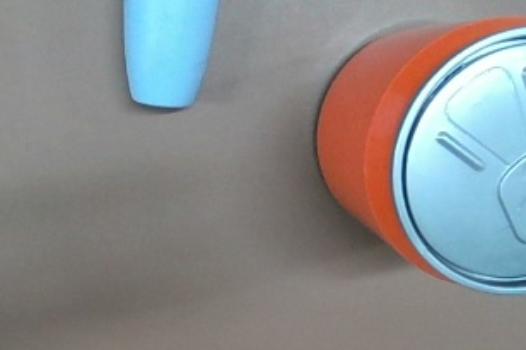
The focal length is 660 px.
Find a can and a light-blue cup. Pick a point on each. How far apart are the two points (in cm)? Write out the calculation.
Can: at (492, 144), depth ≈ 39.4 cm
Light-blue cup: at (169, 2), depth ≈ 50.5 cm
Difference in the image plane ≈ 23.5 cm
Depth difference = 50.5 - 39.4 = 11.1 cm
Straight-line distance = √(difference in the image plane² + depth difference²) = √(23.5² + 11.1²) = 26.0 cm
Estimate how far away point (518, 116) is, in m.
0.390
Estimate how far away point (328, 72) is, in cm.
58.0
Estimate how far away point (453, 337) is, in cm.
65.0
